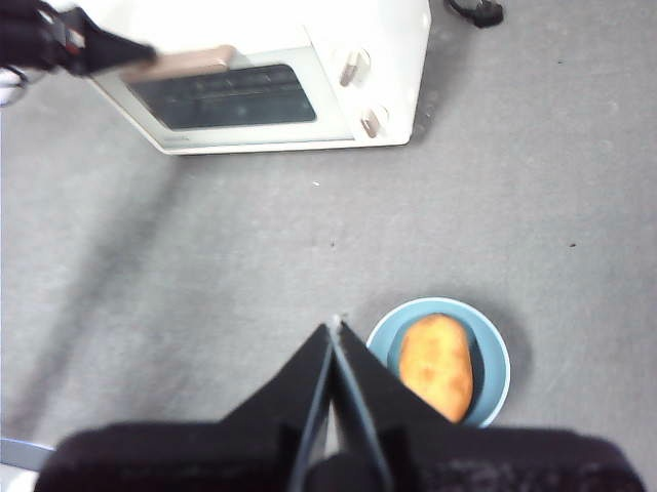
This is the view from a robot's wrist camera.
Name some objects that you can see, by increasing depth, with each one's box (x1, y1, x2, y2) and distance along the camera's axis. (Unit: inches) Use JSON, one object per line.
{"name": "orange bread roll", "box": [399, 314, 473, 422], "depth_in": 15.3}
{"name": "blue bowl", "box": [366, 297, 510, 427], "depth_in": 15.8}
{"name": "white toaster oven", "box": [78, 0, 431, 154], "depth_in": 19.6}

